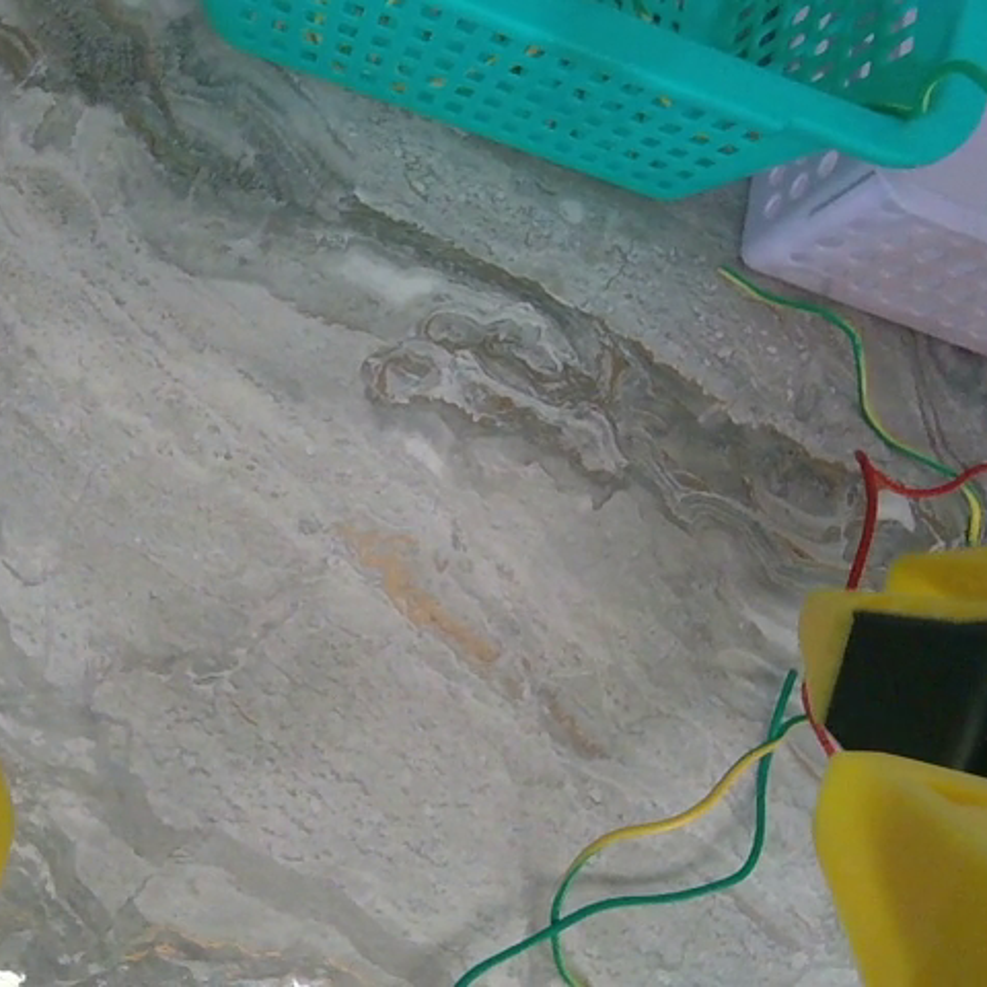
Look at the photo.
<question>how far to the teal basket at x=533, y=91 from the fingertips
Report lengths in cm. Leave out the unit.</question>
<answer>23.6</answer>
